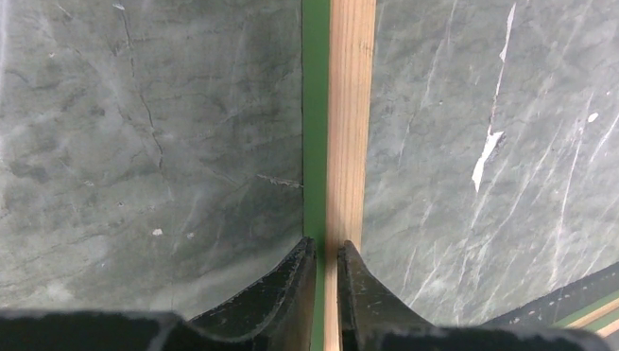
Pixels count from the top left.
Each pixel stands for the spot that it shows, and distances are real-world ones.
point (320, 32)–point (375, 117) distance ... 4 centimeters
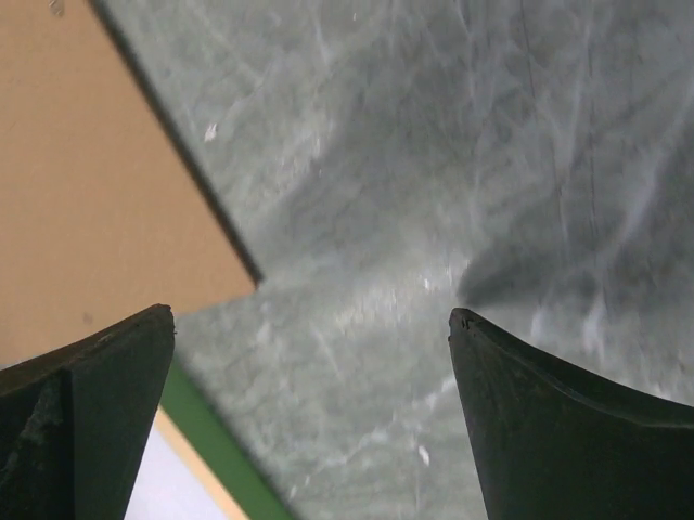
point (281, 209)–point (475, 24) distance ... 8 centimeters
